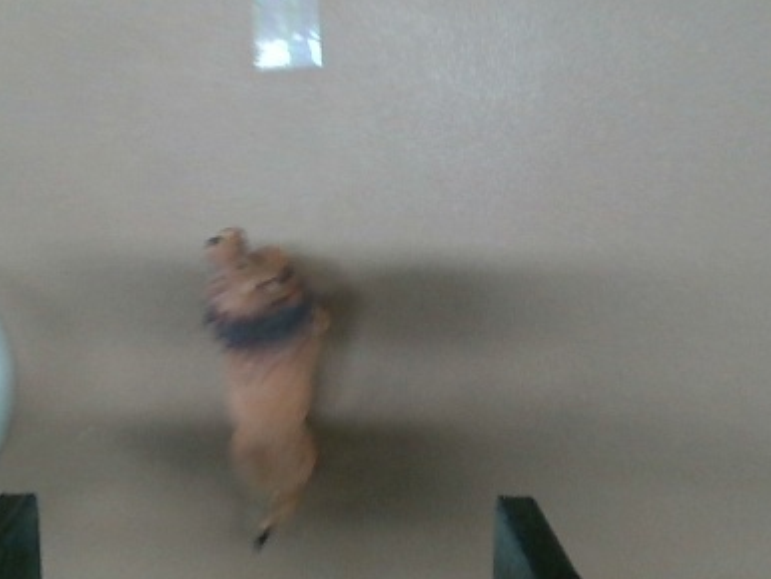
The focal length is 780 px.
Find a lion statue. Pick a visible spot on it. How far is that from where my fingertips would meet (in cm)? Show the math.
Where the fingertips would meet: pixel (269, 512), depth ≈ 16.4 cm
Lion statue: pixel (266, 380), depth ≈ 27.3 cm
Ahead = object depth - fingertip depth = 27.3 - 16.4 = 10.9 cm
Right of the fingertips ≈ -0.8 cm
Down from the fingertips ≈ -0.6 cm
Total distance = √(ahead² + right² + down²) = √(10.9² + (-0.8)² + (-0.6)²) = 10.9 cm
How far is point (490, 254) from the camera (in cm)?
28.8
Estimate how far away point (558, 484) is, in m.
0.294
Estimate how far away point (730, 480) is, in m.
0.288
